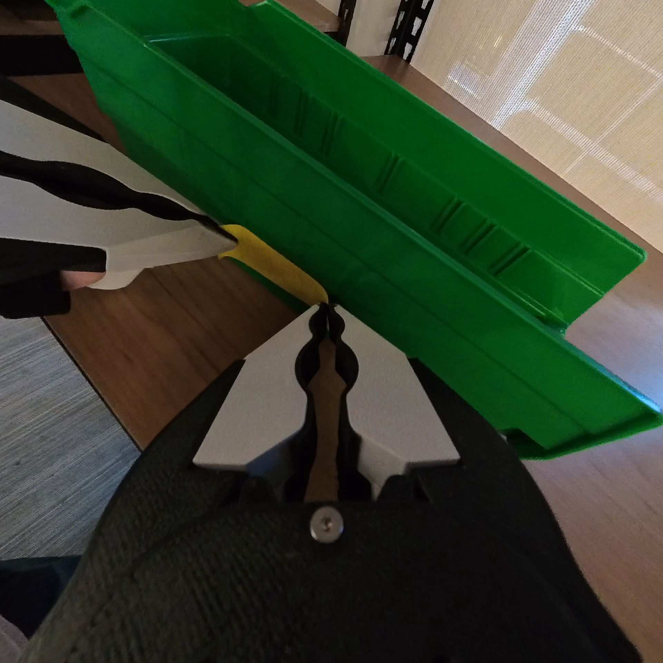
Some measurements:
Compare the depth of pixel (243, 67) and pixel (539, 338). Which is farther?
Pixel (243, 67)

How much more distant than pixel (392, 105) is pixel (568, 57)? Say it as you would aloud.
Two hundred one millimetres

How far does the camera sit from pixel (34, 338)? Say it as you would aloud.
One thousand one hundred seventy-two millimetres

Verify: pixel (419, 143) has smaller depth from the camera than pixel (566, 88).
Yes

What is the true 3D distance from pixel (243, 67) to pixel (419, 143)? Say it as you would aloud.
One hundred twenty-nine millimetres

